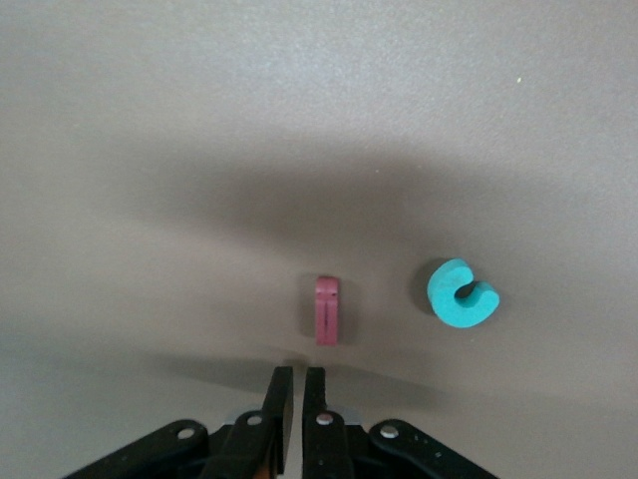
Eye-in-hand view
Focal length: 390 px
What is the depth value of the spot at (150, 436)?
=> 4.3 inches
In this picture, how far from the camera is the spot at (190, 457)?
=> 4.1 inches
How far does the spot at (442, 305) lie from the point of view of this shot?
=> 5.7 inches
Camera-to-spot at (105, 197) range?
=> 5.7 inches
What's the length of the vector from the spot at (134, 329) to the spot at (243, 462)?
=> 3.7 inches
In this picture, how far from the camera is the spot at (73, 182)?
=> 5.7 inches
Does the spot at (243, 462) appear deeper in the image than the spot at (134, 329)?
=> No
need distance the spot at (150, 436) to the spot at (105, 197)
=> 3.5 inches
